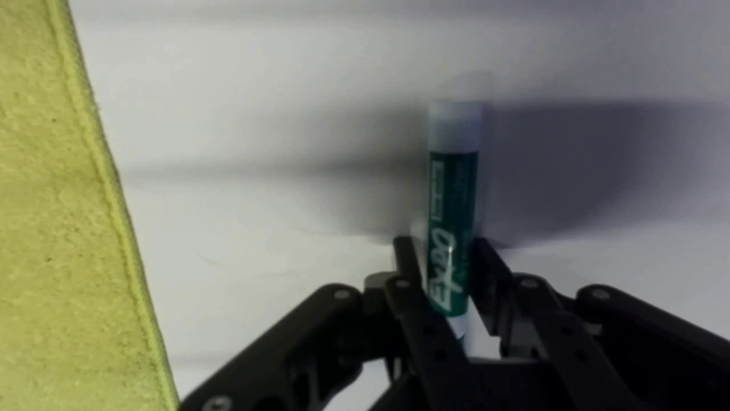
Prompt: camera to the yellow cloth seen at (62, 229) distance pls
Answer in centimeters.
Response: approx. 17.5 centimetres

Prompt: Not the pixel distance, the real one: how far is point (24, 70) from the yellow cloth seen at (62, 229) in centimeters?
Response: approx. 6.3 centimetres

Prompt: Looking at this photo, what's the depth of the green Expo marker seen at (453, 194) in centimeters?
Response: approx. 15.4 centimetres

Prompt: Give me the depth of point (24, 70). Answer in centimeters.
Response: approx. 15.2 centimetres

